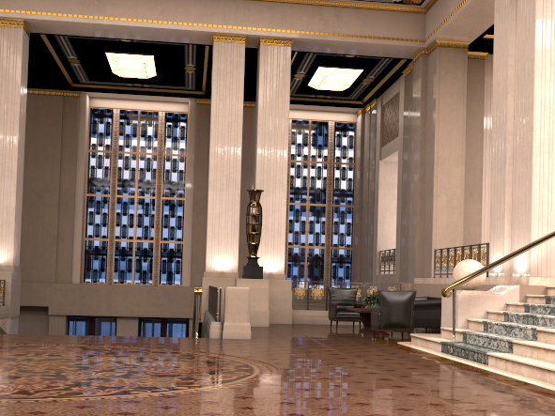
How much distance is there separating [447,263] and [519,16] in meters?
5.52

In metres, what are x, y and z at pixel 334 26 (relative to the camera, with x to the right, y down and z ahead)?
(1.29, -4.05, 18.74)

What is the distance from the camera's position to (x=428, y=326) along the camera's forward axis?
1474cm

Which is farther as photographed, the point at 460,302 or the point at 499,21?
the point at 499,21

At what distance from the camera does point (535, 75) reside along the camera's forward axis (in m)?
12.5

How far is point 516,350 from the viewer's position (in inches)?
373

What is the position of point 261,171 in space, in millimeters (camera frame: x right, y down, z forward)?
(-350, -804, 18448)

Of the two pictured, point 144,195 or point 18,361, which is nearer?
point 18,361

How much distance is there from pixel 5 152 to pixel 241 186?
864 centimetres

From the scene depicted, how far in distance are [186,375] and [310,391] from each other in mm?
1515

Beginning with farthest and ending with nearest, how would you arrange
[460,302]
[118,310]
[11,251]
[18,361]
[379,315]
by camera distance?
[118,310]
[11,251]
[379,315]
[460,302]
[18,361]

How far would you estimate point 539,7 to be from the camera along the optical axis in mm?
12600

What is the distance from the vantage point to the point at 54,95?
2476cm

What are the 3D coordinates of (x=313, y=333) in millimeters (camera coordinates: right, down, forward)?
(639, 2254, 14697)

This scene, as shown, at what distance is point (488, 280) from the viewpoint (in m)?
13.9

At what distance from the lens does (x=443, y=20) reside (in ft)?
57.6

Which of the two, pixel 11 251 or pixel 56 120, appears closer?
pixel 11 251

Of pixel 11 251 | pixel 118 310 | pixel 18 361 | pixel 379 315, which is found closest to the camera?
pixel 18 361

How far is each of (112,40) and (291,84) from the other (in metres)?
5.68

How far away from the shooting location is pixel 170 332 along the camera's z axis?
24671mm

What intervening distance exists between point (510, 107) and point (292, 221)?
12941mm

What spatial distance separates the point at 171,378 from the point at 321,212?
736 inches

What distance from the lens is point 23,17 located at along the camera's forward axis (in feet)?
59.1
